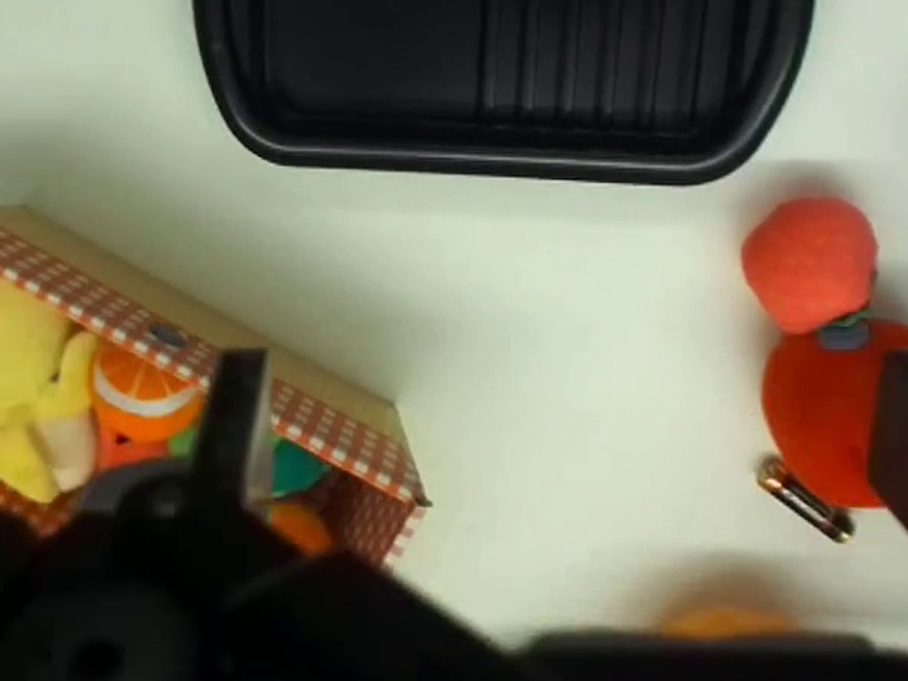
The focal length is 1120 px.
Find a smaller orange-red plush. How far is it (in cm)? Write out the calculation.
Pixel: (808, 249)
Opposite edges: (787, 202), (836, 319)
Apparent size = √((836 − 787)² + (319 − 202)²) = 127 px
Real size ≈ 5.3 cm
Distance from the camera = focal length × real size ÷ apparent size = 1120 × 5.3 ÷ 127 = 46.7 cm
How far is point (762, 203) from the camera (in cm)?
50.5
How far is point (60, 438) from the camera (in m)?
0.551
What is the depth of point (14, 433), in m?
0.545
